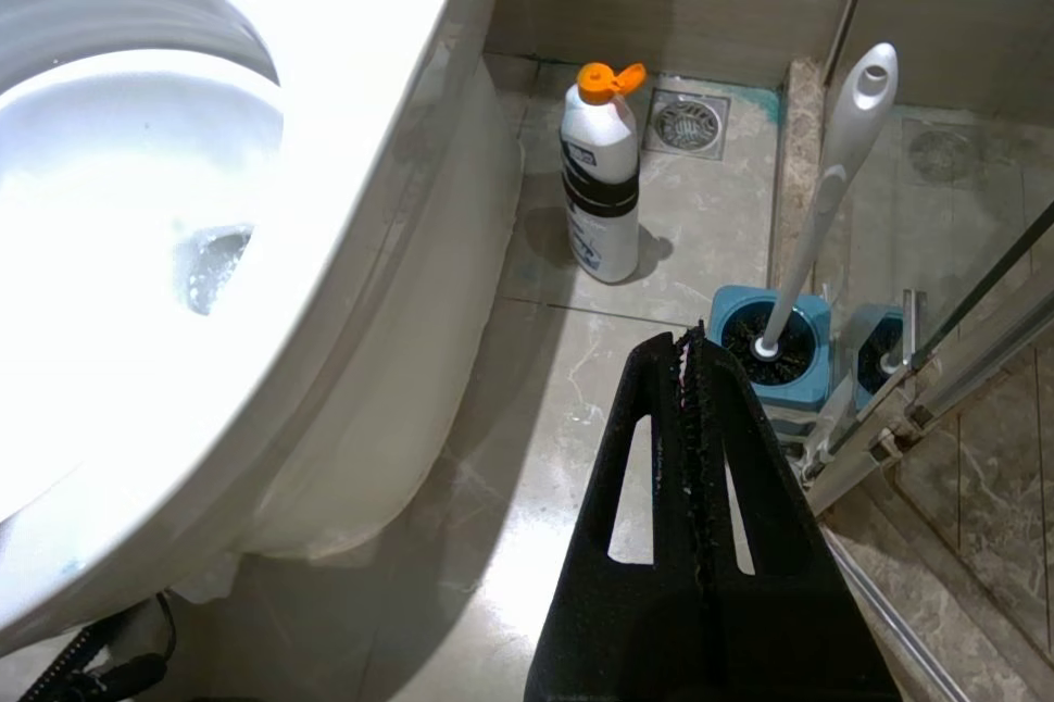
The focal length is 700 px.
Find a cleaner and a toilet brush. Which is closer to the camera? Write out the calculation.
Cleaner: pixel (599, 185), depth ≈ 61.9 cm
Toilet brush: pixel (835, 174), depth ≈ 37.2 cm
Compare the depths: 37.2 < 61.9
Closer to the camera: toilet brush
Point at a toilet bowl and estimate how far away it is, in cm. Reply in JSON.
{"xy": [76, 304], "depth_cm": 49.0}
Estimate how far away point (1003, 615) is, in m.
0.614
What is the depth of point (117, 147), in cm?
49.4
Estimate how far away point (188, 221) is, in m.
0.538
